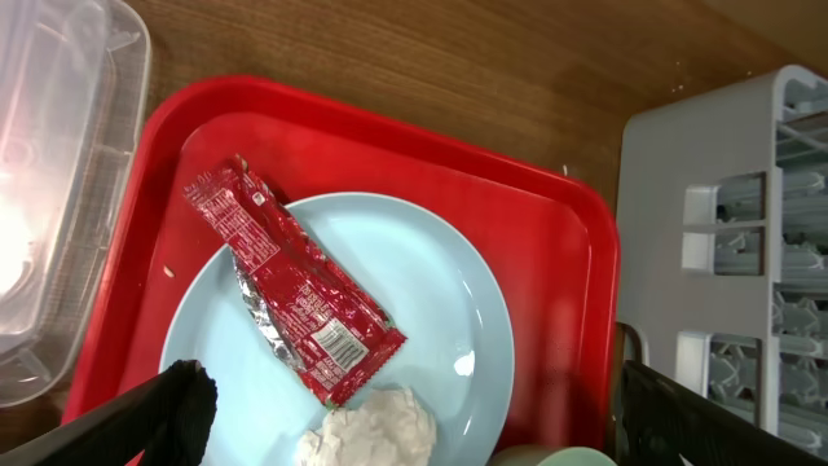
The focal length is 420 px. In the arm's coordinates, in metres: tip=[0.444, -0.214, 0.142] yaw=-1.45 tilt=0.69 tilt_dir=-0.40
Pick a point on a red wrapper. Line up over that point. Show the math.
Red wrapper: pixel (343, 337)
Going straight down, the gripper lands at: (317, 330)
Offset right in the image ~ 0.014 m
Offset up in the image ~ -0.004 m
Image right, in the arm's axes = (cos(yaw), sin(yaw)) = (cos(-1.45), sin(-1.45)) = (0.121, -0.993)
Image up, in the arm's axes = (-sin(yaw), cos(yaw)) = (0.993, 0.121)
Move = offset right * image right + offset up * image up = 0.014 * (0.121, -0.993) + (-0.004) * (0.993, 0.121) = (-0.002, -0.014) m
Target = tip + move = (0.444, -0.214) + (-0.002, -0.014) = (0.442, -0.228) m
Distance to move = sqrt((-0.002)**2 + (-0.014)**2) = 0.014 m
Lined up to begin with (within 0.02 m)? 0.014 < 0.02, so yes
